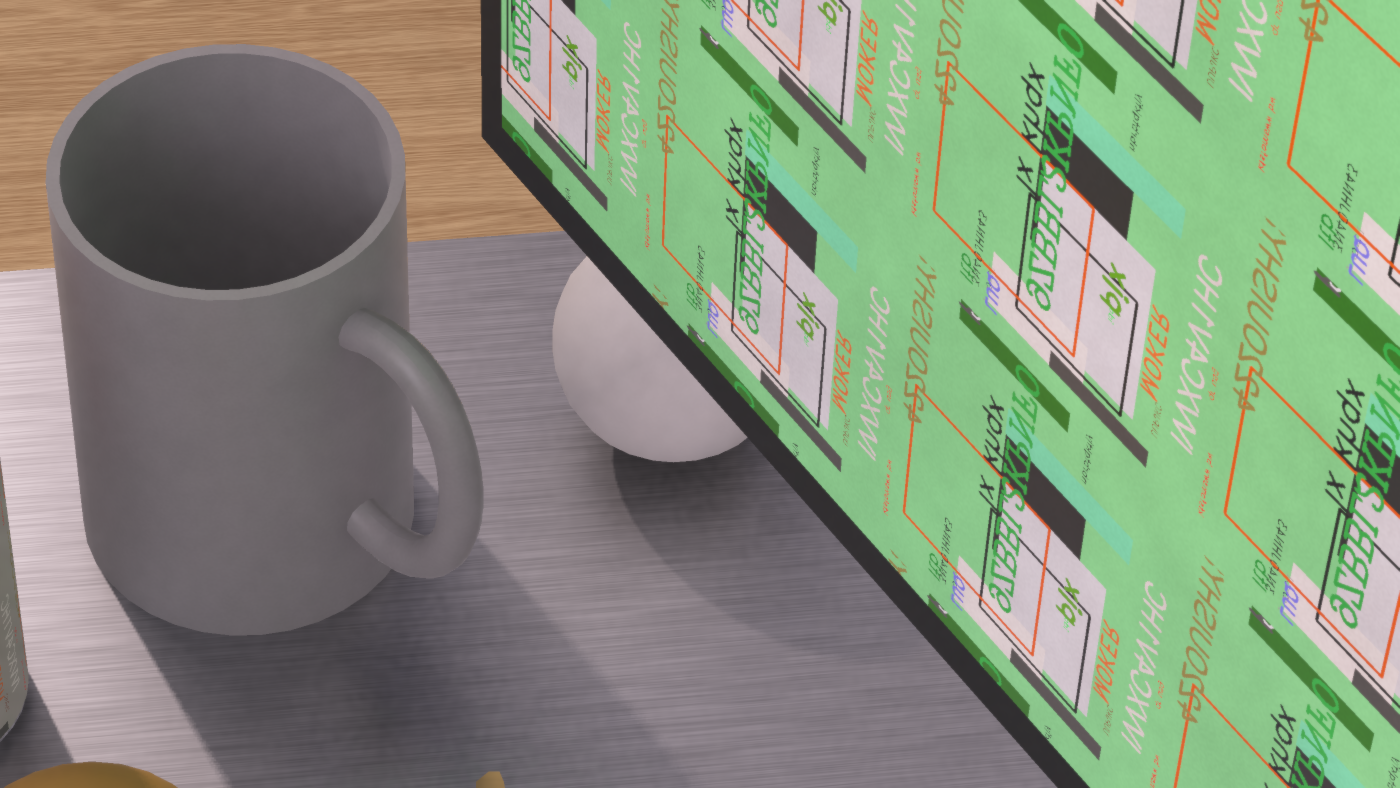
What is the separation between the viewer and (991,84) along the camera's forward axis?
774 millimetres

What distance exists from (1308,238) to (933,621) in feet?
0.645

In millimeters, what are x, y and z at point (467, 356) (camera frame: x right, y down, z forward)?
(-57, -9, 1112)

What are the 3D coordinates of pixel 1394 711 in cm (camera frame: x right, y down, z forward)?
(11.4, 5.2, 74.5)

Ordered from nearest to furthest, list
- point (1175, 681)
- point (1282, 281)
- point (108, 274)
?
point (1282, 281) → point (1175, 681) → point (108, 274)

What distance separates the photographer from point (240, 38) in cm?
218.2

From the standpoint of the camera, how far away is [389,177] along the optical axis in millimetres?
1007

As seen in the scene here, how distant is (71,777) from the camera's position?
94.6cm

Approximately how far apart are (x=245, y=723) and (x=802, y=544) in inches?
5.52

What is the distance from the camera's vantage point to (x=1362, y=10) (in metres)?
0.668

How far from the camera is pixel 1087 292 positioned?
2.544 feet

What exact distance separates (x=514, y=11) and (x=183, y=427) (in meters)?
0.131

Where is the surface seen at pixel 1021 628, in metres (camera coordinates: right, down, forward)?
(0.060, 0.044, 0.851)

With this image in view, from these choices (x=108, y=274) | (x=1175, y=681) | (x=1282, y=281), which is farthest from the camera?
(x=108, y=274)

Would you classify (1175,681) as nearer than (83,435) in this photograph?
Yes

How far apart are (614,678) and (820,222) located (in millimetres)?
222

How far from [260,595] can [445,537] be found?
5.8 centimetres

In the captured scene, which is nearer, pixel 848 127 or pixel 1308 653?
pixel 1308 653

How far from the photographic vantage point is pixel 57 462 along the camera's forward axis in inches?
42.74

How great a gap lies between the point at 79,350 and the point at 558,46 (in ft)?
0.490

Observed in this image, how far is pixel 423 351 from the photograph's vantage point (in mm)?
982

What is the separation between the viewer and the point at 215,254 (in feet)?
3.492
